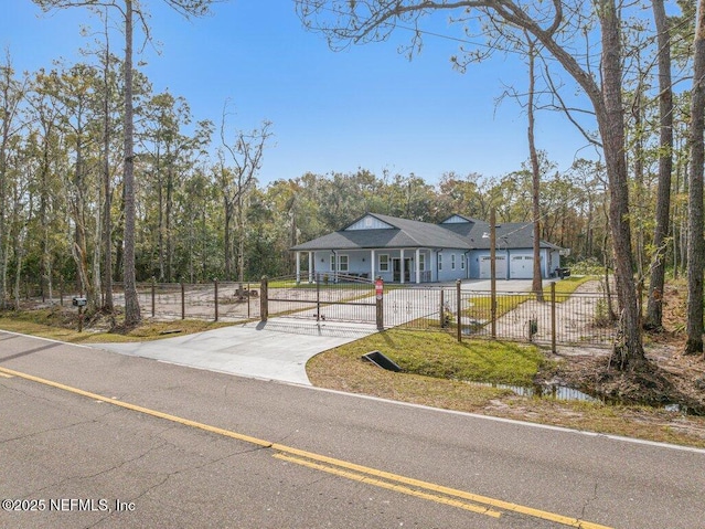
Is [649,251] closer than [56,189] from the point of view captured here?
Yes

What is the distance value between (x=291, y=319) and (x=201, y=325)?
116 inches

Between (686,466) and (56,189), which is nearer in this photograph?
(686,466)

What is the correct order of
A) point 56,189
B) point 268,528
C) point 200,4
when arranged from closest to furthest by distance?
point 268,528 < point 200,4 < point 56,189

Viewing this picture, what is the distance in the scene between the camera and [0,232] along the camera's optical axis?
70.5ft

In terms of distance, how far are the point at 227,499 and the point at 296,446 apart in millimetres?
1253

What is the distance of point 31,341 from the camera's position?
12.2 meters

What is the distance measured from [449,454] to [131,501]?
3.10 m

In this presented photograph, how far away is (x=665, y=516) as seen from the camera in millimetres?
3565

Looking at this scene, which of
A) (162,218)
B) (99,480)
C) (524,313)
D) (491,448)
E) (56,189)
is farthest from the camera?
(162,218)

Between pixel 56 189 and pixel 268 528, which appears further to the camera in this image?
pixel 56 189

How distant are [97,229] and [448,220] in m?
33.2

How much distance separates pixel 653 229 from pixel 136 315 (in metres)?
16.5

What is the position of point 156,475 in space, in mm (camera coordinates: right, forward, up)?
(-1879, 4248, -2017)

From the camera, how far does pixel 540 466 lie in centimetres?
449

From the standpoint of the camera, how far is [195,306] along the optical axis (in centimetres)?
1991

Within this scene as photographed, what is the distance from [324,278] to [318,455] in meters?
27.2

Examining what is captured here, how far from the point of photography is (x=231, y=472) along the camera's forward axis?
433cm

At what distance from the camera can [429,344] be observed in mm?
11190

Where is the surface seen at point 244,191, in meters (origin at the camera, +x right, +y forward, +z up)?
(-9.43, 38.74, 6.35)

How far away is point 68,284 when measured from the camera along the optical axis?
32882 millimetres

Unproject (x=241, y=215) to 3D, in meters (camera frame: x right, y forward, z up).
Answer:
(-9.87, 39.33, 4.30)

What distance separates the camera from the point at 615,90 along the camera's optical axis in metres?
8.37
